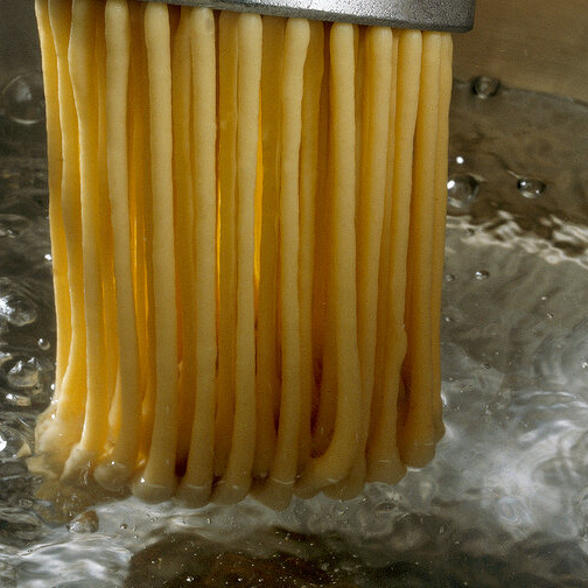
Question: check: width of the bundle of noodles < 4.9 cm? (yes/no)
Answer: No.

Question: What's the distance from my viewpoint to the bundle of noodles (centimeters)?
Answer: ~41.1 cm.

